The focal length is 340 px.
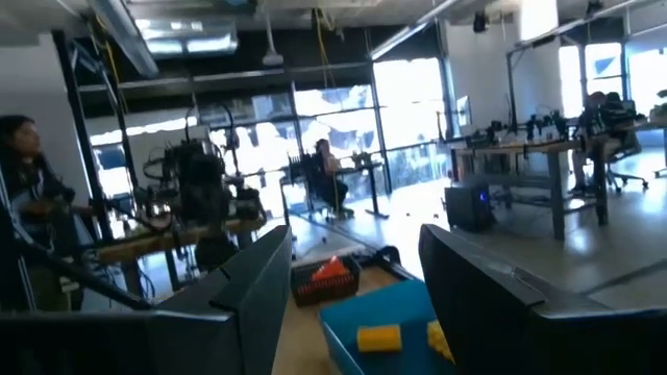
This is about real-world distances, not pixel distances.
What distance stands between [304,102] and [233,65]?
1.002 meters

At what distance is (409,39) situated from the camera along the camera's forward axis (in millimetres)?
4779

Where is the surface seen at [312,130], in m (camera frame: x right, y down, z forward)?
(-0.266, -0.759, 4.584)

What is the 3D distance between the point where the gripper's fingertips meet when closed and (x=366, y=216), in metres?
4.544

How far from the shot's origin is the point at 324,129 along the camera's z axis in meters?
4.618

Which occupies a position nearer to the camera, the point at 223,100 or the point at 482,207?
the point at 482,207

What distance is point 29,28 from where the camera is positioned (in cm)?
299.3

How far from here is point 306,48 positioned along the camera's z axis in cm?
454.2

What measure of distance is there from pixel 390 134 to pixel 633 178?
3023 mm

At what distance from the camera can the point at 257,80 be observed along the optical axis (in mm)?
4352

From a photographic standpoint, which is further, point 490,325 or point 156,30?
point 156,30

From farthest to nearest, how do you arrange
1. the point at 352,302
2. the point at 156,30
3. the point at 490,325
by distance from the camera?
the point at 156,30, the point at 352,302, the point at 490,325

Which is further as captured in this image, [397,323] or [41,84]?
[41,84]

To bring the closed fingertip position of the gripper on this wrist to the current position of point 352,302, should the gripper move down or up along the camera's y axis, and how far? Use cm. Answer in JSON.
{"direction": "down", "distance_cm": 16.7}

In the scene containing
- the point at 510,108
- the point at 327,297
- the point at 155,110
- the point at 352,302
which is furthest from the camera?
the point at 510,108

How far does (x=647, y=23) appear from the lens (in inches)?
155.77

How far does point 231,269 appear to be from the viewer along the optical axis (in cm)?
7.4

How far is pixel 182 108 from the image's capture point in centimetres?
414.2

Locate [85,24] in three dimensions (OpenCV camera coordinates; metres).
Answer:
(-2.386, -1.578, 3.260)

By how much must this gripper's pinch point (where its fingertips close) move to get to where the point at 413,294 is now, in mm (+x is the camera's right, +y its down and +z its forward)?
(128, 164, 467)

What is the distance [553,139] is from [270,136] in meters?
3.179

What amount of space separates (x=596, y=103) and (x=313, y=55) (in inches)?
129.16

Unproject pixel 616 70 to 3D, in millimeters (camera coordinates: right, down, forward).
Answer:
(3480, -1428, 4108)

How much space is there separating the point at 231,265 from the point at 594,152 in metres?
4.248

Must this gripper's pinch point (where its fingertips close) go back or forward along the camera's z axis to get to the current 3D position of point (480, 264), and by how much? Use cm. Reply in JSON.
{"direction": "back", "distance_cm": 3.2}

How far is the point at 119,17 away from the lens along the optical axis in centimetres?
283.3

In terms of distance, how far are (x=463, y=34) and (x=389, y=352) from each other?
16.077ft
